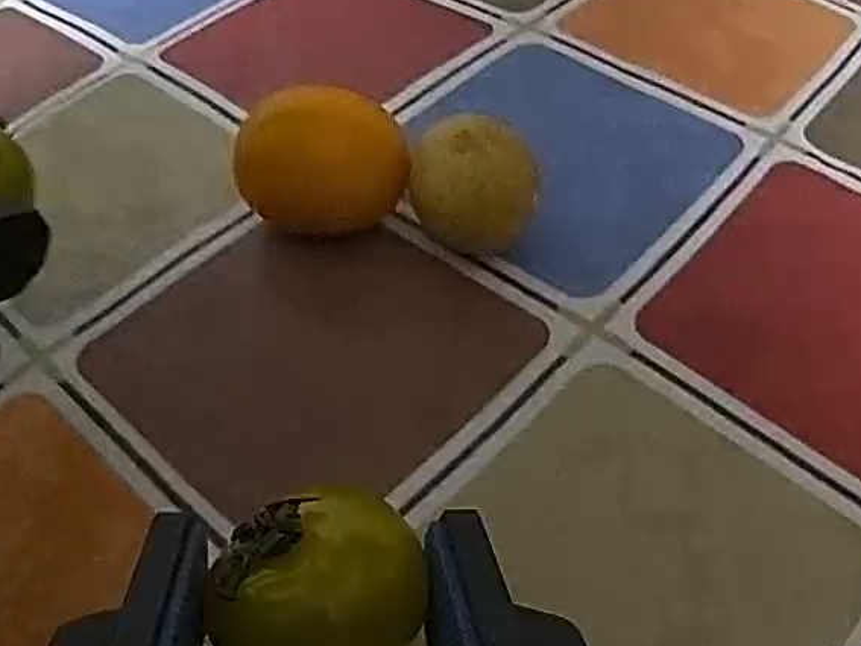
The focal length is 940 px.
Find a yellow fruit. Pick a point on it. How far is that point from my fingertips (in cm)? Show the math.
Where the fingertips would meet: at (320, 544), depth ≈ 12.9 cm
Yellow fruit: at (473, 177), depth ≈ 17.1 cm
Forward = object depth − fingertip depth = 17.1 − 12.9 = 4.2 cm
Right of the fingertips ≈ 2.8 cm
Down from the fingertips ≈ -5.7 cm
Straight-line distance = √(forward² + right² + down²) = √(4.2² + 2.8² + (-5.7)²) = 7.6 cm
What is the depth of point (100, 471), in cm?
16.3
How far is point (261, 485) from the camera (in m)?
0.16
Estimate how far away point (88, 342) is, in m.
0.18
